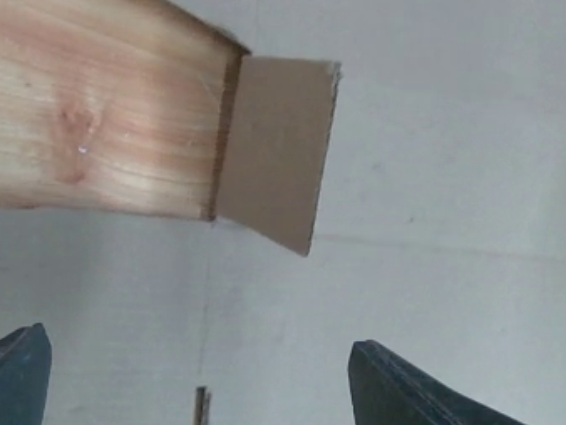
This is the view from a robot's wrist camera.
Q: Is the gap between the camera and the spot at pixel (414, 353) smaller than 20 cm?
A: nope
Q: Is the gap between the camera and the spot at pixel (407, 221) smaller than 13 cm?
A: nope
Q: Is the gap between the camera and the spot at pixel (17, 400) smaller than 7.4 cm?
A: nope
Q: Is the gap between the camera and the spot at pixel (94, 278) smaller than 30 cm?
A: yep
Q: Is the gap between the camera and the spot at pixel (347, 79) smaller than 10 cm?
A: nope
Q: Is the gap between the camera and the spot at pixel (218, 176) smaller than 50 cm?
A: yep
